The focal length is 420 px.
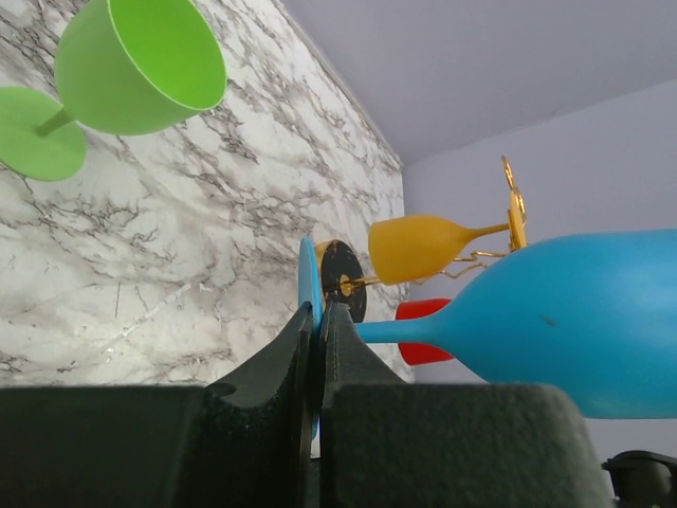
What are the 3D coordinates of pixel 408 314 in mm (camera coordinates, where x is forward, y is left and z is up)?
(522, -83, -69)

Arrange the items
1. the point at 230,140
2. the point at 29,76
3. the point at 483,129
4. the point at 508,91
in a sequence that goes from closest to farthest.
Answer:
1. the point at 29,76
2. the point at 230,140
3. the point at 508,91
4. the point at 483,129

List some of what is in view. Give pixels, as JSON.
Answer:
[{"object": "gold wire rack", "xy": [515, 206]}, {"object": "blue wine glass", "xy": [582, 319]}]

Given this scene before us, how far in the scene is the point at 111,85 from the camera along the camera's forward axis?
0.757ft

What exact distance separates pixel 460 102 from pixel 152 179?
78.0 cm

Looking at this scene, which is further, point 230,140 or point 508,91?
point 508,91

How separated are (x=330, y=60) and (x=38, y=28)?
605 mm

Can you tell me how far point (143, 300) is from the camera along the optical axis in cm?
37.9

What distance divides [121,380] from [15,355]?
8.2 centimetres

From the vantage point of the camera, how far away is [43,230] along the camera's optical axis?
31.6 centimetres

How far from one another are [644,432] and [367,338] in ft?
2.69

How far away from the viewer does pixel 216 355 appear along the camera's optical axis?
0.44 meters

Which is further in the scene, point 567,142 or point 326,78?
point 567,142

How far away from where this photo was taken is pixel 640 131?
0.89 meters

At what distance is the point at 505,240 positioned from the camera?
0.96 meters

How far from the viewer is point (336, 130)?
32.32 inches

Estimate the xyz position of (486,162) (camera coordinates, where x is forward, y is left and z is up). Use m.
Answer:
(1.063, -0.370, 0.250)

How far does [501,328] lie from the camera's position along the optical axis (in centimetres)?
15.4
